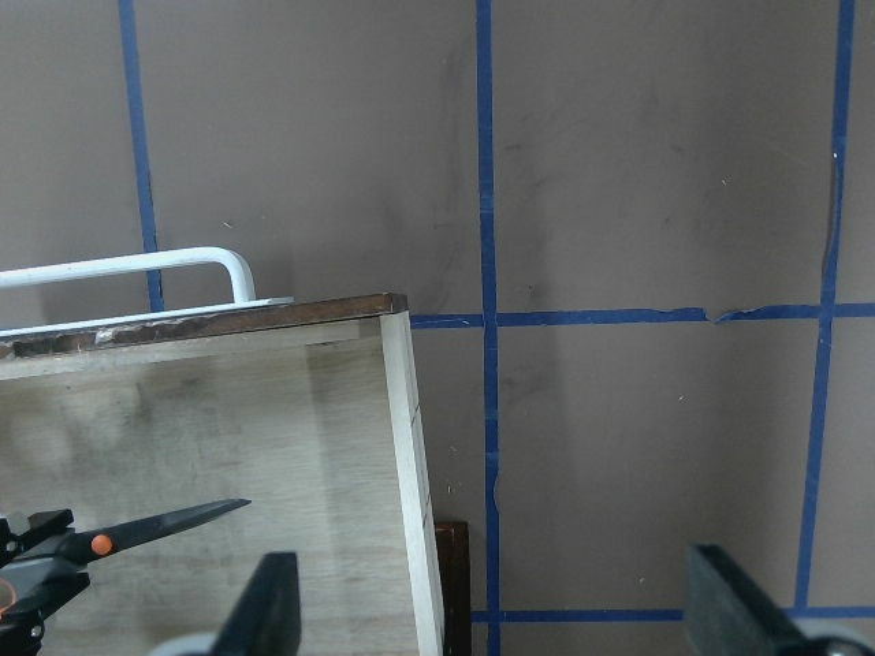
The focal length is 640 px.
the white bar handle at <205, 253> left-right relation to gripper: left
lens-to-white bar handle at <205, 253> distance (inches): 13
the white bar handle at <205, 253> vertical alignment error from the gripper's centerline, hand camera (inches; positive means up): 3
